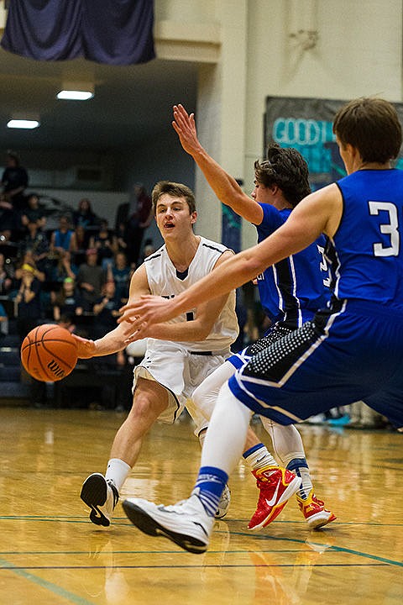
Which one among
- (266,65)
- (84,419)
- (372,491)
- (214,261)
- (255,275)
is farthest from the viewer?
(266,65)

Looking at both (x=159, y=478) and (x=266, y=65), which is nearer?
(x=159, y=478)

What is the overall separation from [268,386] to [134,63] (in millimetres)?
11952

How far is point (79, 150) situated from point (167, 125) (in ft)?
16.7

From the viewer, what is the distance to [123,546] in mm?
3896

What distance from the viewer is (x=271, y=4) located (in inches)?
603

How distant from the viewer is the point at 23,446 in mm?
8266

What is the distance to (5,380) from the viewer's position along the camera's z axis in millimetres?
15727

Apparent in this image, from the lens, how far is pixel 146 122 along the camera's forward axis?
2122cm

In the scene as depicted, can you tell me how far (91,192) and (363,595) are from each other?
71.1 ft

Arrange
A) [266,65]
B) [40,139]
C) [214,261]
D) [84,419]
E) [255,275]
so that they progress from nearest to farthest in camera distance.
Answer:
[255,275] → [214,261] → [84,419] → [266,65] → [40,139]

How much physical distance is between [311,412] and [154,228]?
19162 mm

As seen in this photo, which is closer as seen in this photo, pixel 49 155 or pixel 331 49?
pixel 331 49

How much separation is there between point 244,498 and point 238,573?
2040 mm

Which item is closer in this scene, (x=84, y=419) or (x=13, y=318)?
(x=84, y=419)

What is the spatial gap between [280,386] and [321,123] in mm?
12402

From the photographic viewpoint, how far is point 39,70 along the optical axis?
53.3 ft

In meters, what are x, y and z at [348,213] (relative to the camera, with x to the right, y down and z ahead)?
(0.48, -0.29, 3.15)

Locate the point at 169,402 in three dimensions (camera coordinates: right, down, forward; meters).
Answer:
(-0.16, 0.49, 4.73)

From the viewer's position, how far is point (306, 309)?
4.45 m

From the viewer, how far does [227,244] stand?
14.6 meters

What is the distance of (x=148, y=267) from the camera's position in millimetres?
4969

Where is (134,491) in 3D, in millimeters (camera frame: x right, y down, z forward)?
(-379, 1076, 5469)
